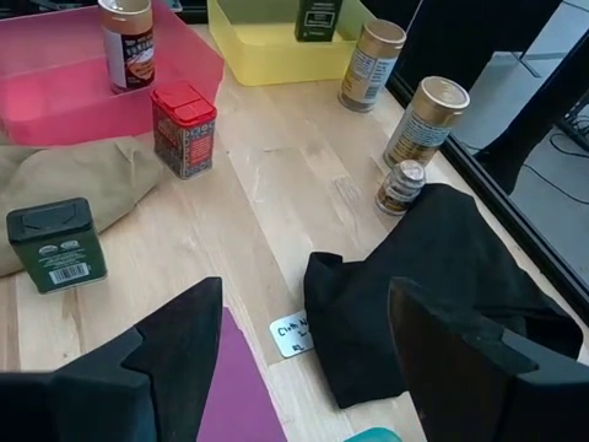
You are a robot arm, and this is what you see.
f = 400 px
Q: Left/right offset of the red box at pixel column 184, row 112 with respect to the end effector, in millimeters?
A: 95 millimeters left, roughly.
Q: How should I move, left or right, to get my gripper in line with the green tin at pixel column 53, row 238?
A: My answer: left.
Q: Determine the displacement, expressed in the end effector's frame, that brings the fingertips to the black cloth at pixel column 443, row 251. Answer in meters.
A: Shift 0.166 meters right, 0.112 meters down and 0.270 meters forward.
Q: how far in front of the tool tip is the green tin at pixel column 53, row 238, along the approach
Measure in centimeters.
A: Still 17.7 centimeters.
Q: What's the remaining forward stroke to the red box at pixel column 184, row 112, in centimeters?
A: About 31.7 centimeters along the axis.
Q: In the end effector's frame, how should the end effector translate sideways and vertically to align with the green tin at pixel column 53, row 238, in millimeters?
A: The alignment correction needed for the green tin at pixel column 53, row 238 in the gripper frame is 171 millimeters left and 60 millimeters down.
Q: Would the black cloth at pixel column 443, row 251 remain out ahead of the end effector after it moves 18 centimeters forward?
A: yes
